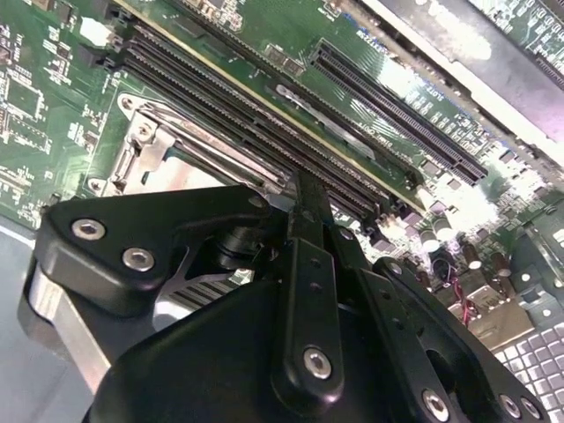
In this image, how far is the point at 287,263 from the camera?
93mm

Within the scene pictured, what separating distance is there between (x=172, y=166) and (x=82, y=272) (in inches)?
4.30

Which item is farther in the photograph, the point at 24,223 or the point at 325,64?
the point at 24,223

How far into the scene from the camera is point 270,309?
0.082 meters

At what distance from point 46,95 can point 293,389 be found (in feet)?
0.587

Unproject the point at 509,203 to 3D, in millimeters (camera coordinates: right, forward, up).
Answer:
(111, 167, 3)

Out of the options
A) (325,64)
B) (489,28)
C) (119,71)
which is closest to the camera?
(489,28)

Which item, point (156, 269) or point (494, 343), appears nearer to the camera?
point (156, 269)

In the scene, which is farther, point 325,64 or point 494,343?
point 494,343

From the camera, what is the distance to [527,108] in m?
0.075

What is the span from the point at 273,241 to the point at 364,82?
0.235 ft

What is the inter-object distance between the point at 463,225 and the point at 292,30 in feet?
0.413

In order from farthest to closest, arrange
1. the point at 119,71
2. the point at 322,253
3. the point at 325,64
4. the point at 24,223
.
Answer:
the point at 24,223
the point at 119,71
the point at 325,64
the point at 322,253

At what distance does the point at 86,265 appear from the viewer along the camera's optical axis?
67 mm

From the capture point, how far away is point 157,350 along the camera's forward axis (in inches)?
2.39

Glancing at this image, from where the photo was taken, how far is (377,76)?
0.467 feet

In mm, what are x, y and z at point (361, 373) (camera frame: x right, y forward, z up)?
(18, 76, -36)

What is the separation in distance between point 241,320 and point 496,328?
16.3cm

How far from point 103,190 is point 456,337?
0.183 metres

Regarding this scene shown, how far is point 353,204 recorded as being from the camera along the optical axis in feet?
0.574

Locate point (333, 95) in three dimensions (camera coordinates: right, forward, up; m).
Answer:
(0.023, 0.149, 0.048)

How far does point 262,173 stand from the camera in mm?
174

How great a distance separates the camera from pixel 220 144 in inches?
6.59
